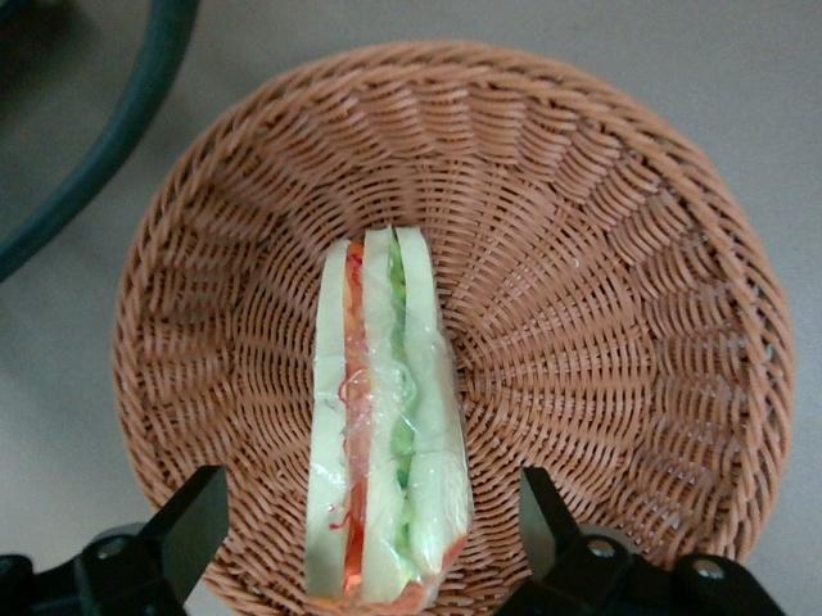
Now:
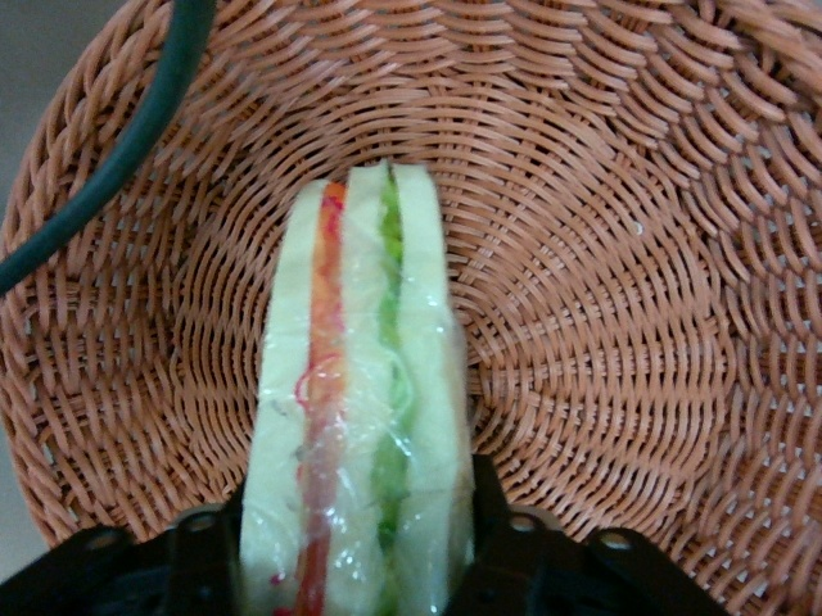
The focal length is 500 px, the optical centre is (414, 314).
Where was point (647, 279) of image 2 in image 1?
[584, 299]
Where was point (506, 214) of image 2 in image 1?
[478, 258]
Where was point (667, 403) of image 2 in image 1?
[606, 391]
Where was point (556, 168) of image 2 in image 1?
[512, 222]
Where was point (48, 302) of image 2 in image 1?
[150, 338]
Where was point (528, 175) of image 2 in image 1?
[492, 228]
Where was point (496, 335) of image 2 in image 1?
[475, 346]
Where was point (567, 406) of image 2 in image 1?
[530, 396]
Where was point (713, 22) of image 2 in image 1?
[601, 131]
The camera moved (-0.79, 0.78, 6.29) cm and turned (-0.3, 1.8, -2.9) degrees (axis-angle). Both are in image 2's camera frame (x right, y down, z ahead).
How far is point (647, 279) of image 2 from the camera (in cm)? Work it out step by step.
In image 1: (584, 299)
Lens distortion: small
Without the rotation = (584, 299) rotated by (0.3, -1.8, 2.9) degrees = (567, 305)
Parallax in x = 567 - 647 = -80 px
Pixels from centre = 567 - 414 = 153 px
Depth = (focal length * move right - pixels from centre * move ahead) / parallax = (500 * (-0.79) - 153 * 6.29) / (-80) = (-395 - 962.37) / (-80) = -1357.37 / (-80) = 17.0 cm
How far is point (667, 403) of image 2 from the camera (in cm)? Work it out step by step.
In image 1: (606, 391)
Lens distortion: small
Without the rotation = (606, 391) rotated by (0.3, -1.8, 2.9) degrees = (584, 397)
Parallax in x = 584 - 667 = -83 px
Pixels from centre = 584 - 414 = 170 px
Depth = (focal length * move right - pixels from centre * move ahead) / parallax = (500 * (-0.79) - 170 * 6.29) / (-83) = (-395 - 1069.3) / (-83) = -1464.3 / (-83) = 17.6 cm
